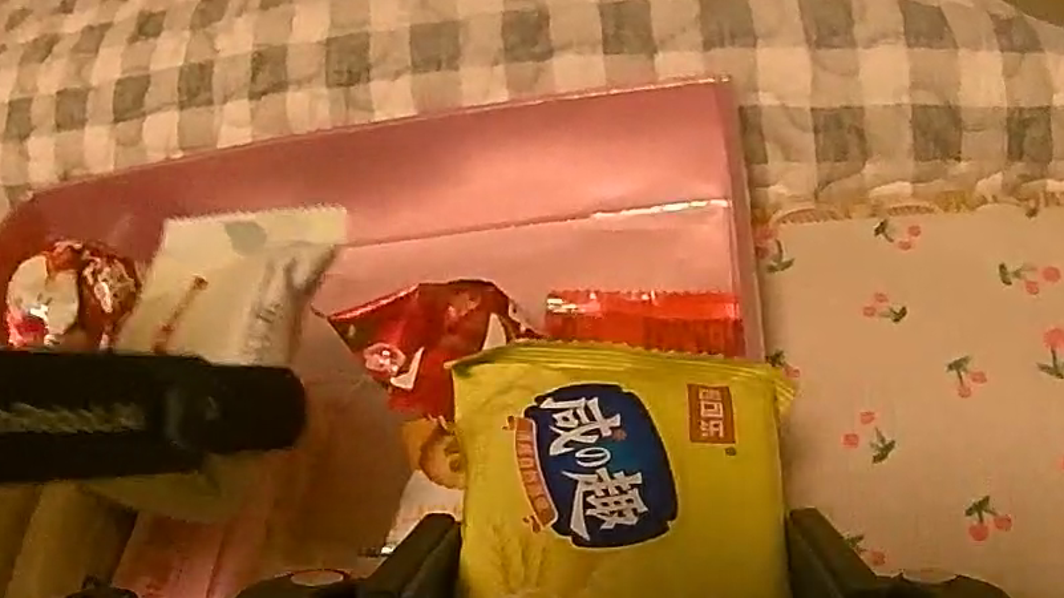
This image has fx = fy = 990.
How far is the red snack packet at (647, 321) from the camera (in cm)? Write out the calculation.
Real size: about 5.2 cm
Endpoints: (546, 317), (743, 326)
Size in pixels = sqrt((743 - 546)^2 + (326 - 317)^2) = 197 px
Distance from the camera = focal length * real size / size in pixels = 990 * 5.2 / 197 = 26.1 cm
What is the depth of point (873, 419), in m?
0.240
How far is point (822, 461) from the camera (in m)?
0.234
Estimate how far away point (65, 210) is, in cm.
31.8
